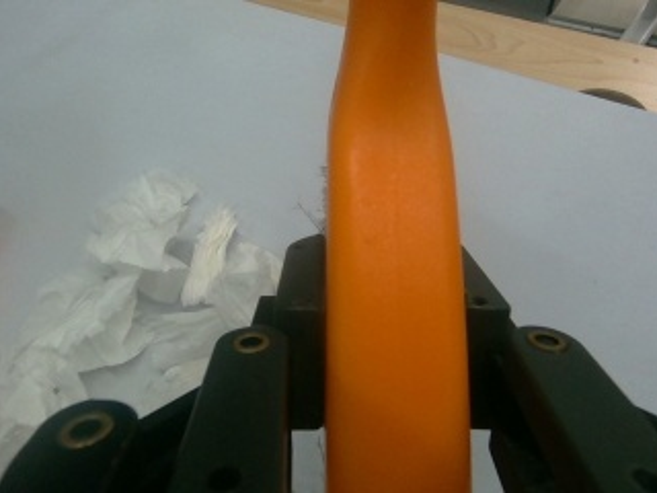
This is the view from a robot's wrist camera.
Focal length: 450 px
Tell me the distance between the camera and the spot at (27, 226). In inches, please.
9.9 inches

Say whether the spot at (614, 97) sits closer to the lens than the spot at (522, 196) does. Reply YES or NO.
NO

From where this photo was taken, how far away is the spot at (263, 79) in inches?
12.1 inches

